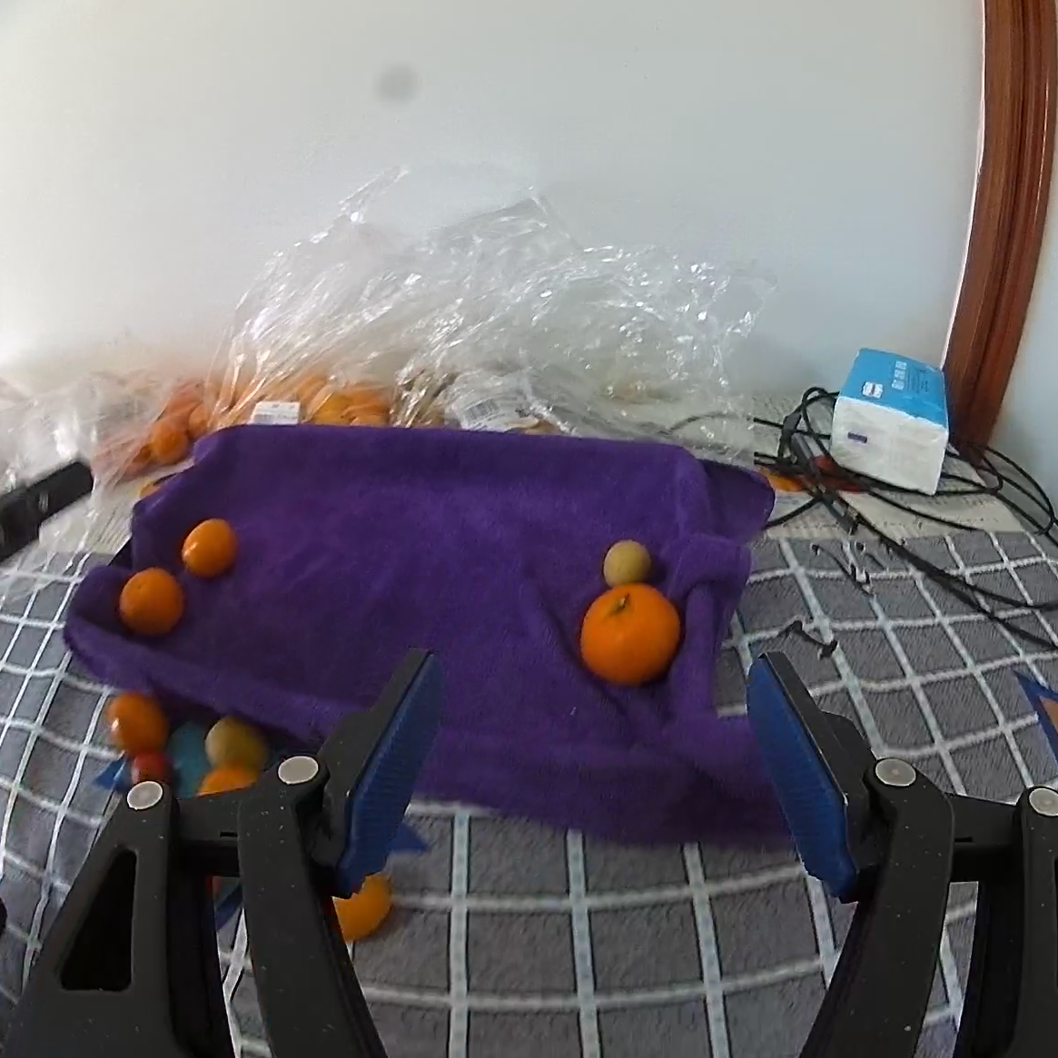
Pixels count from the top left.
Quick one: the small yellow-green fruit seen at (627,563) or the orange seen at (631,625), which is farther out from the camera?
The small yellow-green fruit.
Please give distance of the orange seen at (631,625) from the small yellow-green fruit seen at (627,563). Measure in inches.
About 2.2 inches.
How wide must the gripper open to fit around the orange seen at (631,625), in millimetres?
About 40 millimetres.
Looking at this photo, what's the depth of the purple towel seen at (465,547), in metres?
About 0.305 metres.
